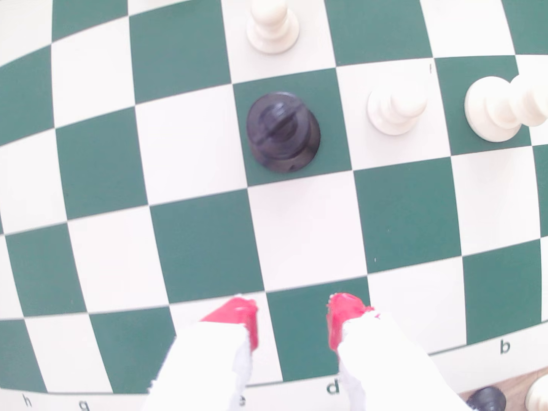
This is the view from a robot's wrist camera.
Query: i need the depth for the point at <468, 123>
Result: ~0.158 m.
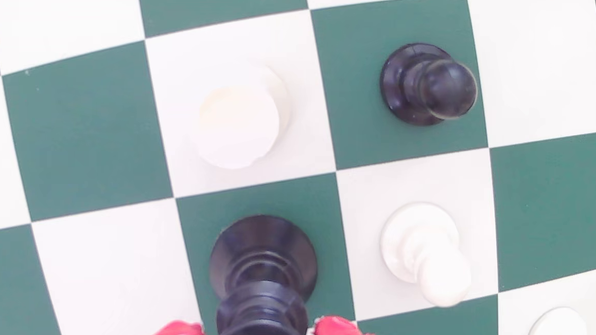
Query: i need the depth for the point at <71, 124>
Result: ~0.140 m.
